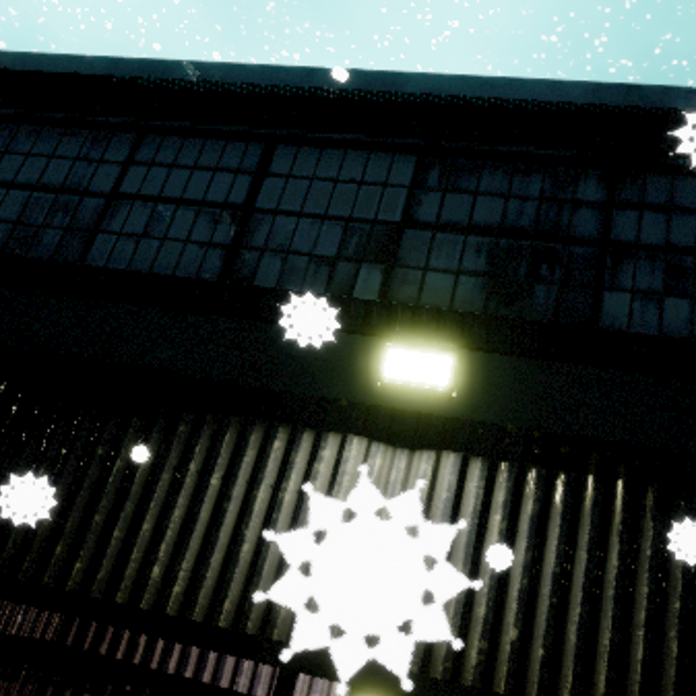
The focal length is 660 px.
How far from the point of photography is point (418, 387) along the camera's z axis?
4.05 metres

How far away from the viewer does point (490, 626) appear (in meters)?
3.38

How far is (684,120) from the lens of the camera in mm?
4770

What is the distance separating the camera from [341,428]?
413cm

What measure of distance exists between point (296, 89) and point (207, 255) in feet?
5.04

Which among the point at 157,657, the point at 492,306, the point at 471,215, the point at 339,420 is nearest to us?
the point at 339,420

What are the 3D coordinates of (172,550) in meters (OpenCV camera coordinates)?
(-1.05, 1.23, 3.96)

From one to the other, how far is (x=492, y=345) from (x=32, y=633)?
458cm

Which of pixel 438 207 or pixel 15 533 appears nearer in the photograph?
pixel 15 533

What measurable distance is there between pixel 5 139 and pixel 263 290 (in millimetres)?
3169

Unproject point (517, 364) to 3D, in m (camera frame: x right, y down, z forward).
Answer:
(1.07, 0.11, 4.11)

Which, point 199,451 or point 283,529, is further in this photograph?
point 199,451

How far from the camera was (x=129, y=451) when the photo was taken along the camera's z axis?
4.35m

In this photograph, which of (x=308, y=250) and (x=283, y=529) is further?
(x=308, y=250)

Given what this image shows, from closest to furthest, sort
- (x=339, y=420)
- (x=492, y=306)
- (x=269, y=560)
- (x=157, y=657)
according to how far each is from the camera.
(x=269, y=560), (x=339, y=420), (x=492, y=306), (x=157, y=657)

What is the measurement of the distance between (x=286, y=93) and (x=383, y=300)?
2.07 meters

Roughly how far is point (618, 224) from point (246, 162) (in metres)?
2.94

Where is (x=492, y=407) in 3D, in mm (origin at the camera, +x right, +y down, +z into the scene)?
(897, 376, 3999)

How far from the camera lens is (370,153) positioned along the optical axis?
541cm

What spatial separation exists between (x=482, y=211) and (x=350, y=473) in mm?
2225

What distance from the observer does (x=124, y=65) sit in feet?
19.7

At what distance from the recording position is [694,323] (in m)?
4.16

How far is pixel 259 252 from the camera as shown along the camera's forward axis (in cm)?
513
